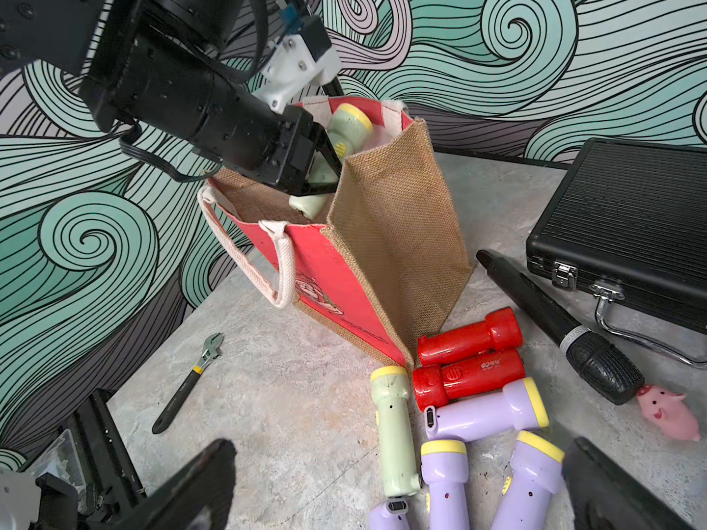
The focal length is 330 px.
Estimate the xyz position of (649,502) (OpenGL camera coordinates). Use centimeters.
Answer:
(6.2, -4.7, -6.2)

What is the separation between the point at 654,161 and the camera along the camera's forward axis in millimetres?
372

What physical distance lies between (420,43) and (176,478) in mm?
667

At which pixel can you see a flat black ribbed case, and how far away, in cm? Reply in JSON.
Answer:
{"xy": [703, 233], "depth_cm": 29.7}

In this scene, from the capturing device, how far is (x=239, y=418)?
0.486 meters

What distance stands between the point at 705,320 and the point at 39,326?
0.876m

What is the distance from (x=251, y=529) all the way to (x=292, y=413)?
0.121 m

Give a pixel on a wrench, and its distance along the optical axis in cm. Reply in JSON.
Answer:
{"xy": [190, 380], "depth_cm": 55.9}

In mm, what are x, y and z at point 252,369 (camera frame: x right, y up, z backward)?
(-152, -152, -532)

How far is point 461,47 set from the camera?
0.534m

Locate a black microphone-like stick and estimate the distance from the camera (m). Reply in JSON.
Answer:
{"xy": [549, 314], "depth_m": 0.348}

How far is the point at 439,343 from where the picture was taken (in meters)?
0.389

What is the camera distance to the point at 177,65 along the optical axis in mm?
238

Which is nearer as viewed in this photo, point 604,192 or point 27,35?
point 27,35

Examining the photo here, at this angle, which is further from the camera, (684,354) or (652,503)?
(684,354)

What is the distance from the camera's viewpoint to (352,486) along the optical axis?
36.8cm

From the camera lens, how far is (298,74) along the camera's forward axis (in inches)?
11.99

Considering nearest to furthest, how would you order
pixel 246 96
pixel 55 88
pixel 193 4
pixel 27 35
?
1. pixel 27 35
2. pixel 193 4
3. pixel 246 96
4. pixel 55 88

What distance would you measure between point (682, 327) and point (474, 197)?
32.5 centimetres

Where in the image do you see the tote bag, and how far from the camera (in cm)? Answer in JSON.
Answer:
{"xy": [319, 263], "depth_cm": 31.4}

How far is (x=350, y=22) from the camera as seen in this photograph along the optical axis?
654mm
